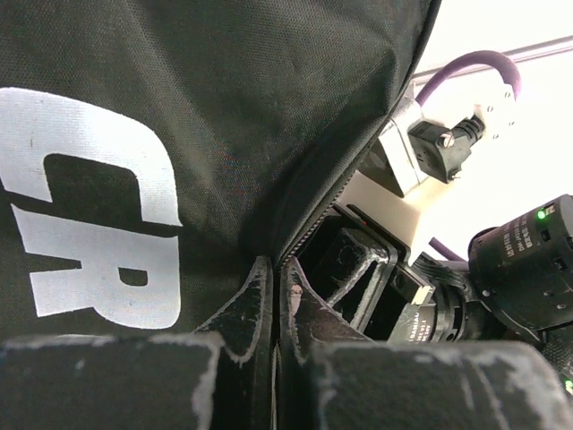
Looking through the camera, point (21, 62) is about 4.6 in away.
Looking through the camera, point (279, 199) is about 5.5 in away.
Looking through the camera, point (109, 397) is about 1.2 in away.
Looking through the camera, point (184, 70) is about 5.1 in away.
